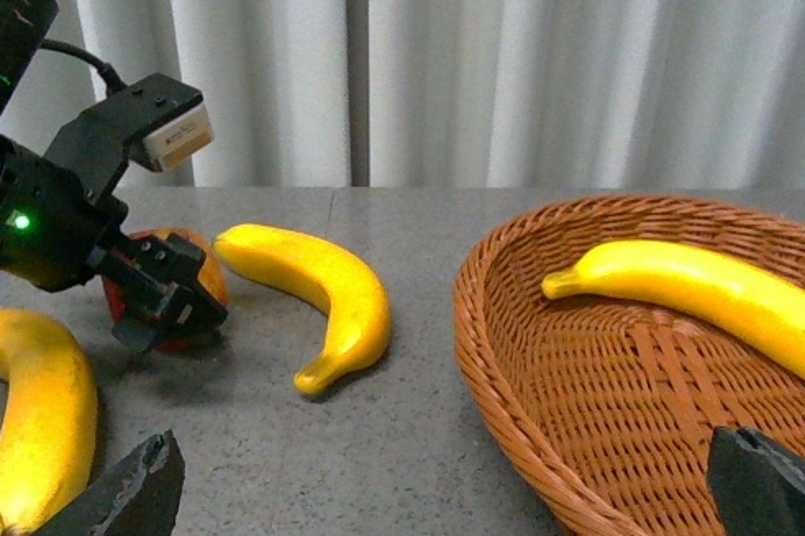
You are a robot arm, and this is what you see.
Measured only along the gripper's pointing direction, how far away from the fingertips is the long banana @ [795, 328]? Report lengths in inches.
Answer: 8.4
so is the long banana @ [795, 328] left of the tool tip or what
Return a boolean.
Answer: false
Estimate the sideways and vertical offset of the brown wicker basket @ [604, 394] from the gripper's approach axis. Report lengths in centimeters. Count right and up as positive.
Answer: [11.2, -14.3]
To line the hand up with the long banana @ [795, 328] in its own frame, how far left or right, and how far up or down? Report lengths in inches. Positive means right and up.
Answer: [8.5, -4.5]
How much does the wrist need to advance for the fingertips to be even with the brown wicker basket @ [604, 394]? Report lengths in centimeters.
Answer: 19.4
